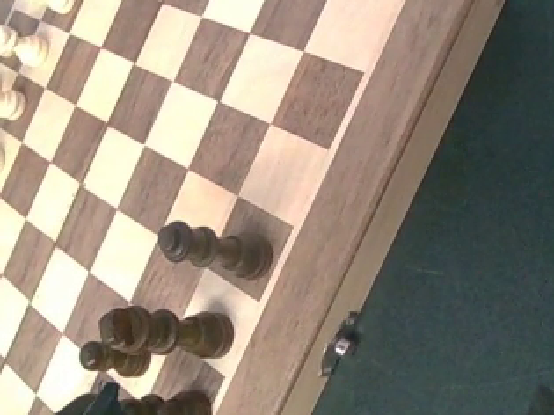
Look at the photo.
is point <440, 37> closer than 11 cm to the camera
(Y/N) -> N
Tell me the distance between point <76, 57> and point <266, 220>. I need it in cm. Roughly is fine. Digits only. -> 15
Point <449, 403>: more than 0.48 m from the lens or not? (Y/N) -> N
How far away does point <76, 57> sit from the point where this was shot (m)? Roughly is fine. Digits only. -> 0.34
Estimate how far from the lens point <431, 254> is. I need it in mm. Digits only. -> 245
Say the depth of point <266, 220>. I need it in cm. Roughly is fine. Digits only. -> 26
